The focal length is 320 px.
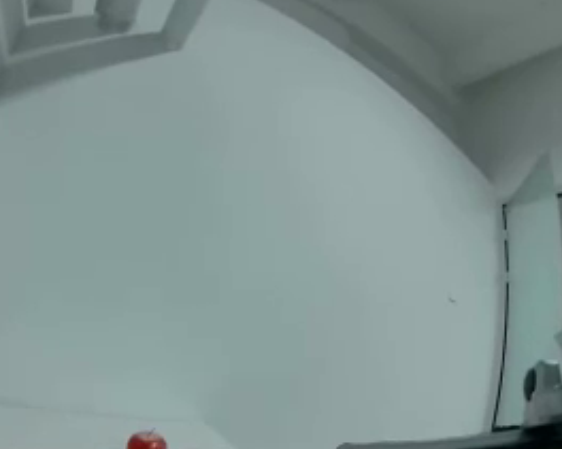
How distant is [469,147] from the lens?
104.10 inches

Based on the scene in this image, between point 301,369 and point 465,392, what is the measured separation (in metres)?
1.466

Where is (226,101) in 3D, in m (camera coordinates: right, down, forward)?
(-0.182, -0.456, 1.175)

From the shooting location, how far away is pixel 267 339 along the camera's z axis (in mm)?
1039

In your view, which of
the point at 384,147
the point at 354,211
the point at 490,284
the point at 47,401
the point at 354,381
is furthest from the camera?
the point at 490,284

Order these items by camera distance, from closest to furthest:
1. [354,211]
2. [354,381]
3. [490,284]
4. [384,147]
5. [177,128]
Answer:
1. [177,128]
2. [354,381]
3. [354,211]
4. [384,147]
5. [490,284]

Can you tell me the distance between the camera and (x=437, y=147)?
2.119 metres

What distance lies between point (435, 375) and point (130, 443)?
1701 mm

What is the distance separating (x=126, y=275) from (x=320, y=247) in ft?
2.430

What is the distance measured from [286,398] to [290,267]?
1.560 ft

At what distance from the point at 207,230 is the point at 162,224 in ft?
0.480

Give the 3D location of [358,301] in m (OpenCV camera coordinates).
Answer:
(0.333, 0.311, 1.349)

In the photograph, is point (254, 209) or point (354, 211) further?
point (354, 211)

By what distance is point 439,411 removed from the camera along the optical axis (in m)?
1.636

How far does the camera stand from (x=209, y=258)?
0.980m

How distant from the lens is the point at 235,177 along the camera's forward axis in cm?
111.1

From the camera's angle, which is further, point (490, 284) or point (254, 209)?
point (490, 284)

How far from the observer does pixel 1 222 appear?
643 millimetres

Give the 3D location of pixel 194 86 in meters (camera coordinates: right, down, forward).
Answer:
(-0.283, -0.500, 1.111)

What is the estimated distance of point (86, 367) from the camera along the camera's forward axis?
679mm

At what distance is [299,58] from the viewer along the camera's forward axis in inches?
58.60

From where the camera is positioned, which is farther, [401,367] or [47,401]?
[401,367]

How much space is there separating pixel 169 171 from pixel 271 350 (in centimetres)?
67.9
